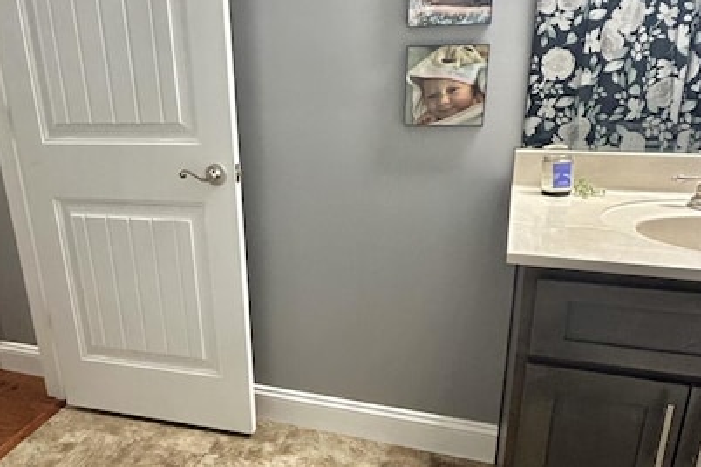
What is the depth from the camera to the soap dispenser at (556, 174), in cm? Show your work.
Edges: (557, 145), (556, 197)
True size parallel to the image plane ≈ 13.3 cm
Apparent size = √((557 - 556)² + (197 - 145)²) = 52 px
Focal length ≈ 610 px
Depth = focal length × true size / apparent size = 610 × 13.3 / 52 = 156.0 cm
